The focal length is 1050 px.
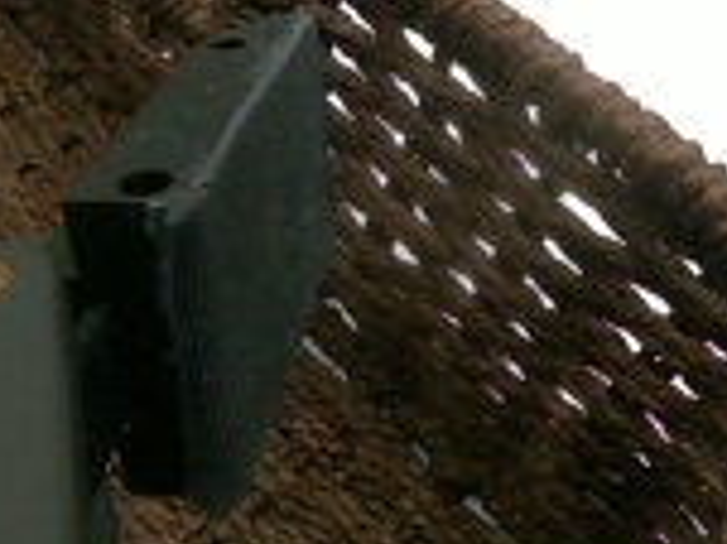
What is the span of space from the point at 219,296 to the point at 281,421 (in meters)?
0.153

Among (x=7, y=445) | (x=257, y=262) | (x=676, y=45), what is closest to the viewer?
(x=7, y=445)

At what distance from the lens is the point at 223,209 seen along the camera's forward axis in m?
0.085

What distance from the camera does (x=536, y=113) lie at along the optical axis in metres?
0.149

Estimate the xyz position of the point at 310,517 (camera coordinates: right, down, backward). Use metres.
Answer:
(-0.010, 0.050, -0.222)

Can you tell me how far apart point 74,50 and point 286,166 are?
7.64 inches

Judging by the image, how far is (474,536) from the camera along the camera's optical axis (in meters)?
0.221

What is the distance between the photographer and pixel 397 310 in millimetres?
208

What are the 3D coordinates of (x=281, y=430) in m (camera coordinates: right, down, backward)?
(-0.017, 0.034, -0.233)

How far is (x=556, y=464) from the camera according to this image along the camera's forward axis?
0.632 feet

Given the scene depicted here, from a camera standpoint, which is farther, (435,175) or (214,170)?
(435,175)

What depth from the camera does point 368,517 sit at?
0.223 meters

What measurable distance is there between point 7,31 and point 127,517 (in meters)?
0.144

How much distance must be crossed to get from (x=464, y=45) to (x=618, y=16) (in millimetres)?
182

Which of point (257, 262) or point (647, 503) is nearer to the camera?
point (257, 262)

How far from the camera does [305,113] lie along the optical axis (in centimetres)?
10.7

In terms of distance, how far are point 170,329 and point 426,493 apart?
15.3cm

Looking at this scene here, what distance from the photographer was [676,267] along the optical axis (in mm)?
142

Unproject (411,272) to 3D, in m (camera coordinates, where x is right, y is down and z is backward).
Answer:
(0.009, 0.000, -0.196)

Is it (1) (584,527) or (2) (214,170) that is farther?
(1) (584,527)

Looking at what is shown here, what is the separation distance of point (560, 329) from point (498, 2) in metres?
0.054

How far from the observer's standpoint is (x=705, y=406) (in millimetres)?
150

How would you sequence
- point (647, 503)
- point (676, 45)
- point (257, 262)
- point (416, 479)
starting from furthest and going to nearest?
point (676, 45) → point (416, 479) → point (647, 503) → point (257, 262)
